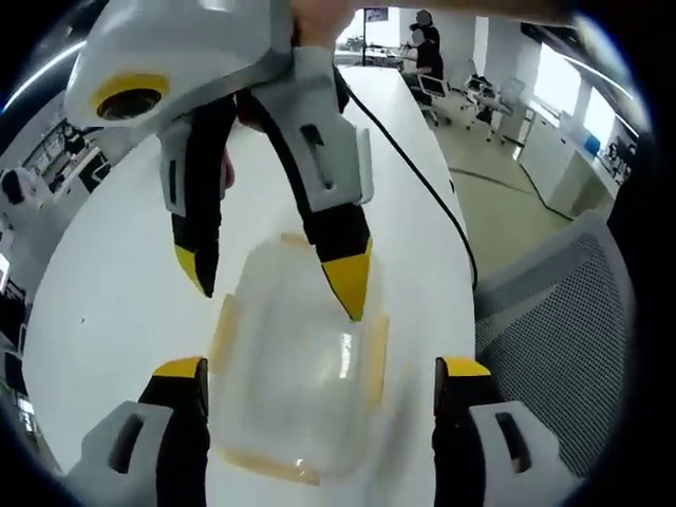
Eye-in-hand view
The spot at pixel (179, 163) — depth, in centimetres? Somewhere near 9.1 centimetres.
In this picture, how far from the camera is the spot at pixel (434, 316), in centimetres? Close to 20.9 centimetres.
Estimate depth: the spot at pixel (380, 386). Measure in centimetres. Maybe 17.4 centimetres.
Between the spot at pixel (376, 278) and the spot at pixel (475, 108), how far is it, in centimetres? Straight line: 352.2 centimetres.
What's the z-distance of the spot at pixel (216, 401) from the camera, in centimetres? Maybe 16.5 centimetres.
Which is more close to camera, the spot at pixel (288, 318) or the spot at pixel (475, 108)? The spot at pixel (288, 318) is the nearer one.
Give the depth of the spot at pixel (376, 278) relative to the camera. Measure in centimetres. Approximately 23.7 centimetres.
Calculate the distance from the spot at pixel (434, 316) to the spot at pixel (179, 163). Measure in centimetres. I get 24.8 centimetres.
